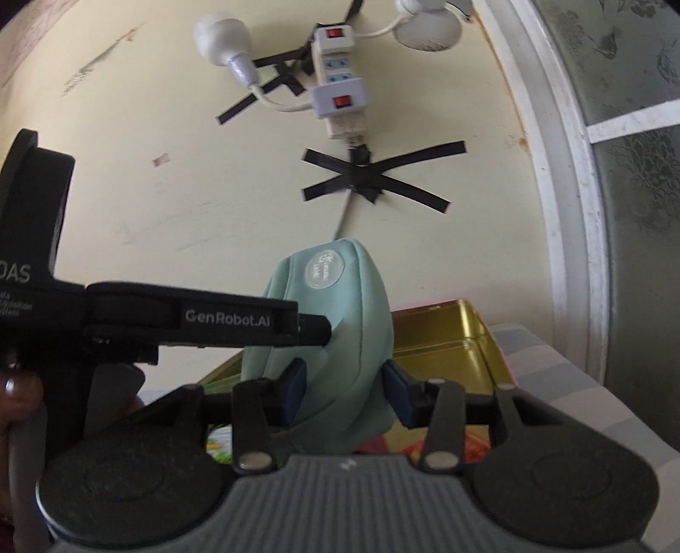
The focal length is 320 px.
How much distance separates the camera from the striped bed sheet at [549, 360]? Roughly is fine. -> About 0.30 m
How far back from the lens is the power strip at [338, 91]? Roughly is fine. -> About 0.33 m
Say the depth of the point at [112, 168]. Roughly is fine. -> About 0.43 m
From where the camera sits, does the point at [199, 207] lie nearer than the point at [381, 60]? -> No
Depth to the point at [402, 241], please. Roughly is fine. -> About 0.43 m
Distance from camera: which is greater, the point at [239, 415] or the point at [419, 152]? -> The point at [419, 152]
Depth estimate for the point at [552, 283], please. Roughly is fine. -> About 0.42 m
